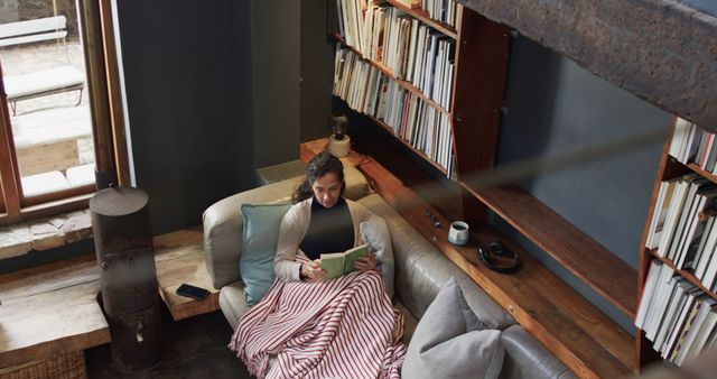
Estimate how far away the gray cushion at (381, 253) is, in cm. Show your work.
Edge pixels: (368, 216), (393, 293)
Physical span: about 33.8 cm
Span in pixels = sqrt((393 - 368)^2 + (293 - 216)^2) = 81 px
Focal length: about 810 px
Distance from the camera = focal length * physical span / span in pixels = 810 * 33.8 / 81 = 338.0 cm
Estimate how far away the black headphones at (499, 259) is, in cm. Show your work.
Edge pixels: (482, 245), (517, 272)
Physical span: about 17.8 cm
Span in pixels = sqrt((517 - 482)^2 + (272 - 245)^2) = 44 px
Distance from the camera = focal length * physical span / span in pixels = 810 * 17.8 / 44 = 327.7 cm
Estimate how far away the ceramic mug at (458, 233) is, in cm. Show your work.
Edge pixels: (458, 220), (458, 245)
Physical span: about 10.4 cm
Span in pixels = 245 - 220 = 25 px
Distance from the camera = focal length * physical span / span in pixels = 810 * 10.4 / 25 = 337.0 cm
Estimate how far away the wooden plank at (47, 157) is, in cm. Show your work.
Edge pixels: (17, 162), (78, 151)
Physical span: about 28.2 cm
Span in pixels = sqrt((78 - 17)^2 + (162 - 151)^2) = 62 px
Distance from the camera = focal length * physical span / span in pixels = 810 * 28.2 / 62 = 368.4 cm
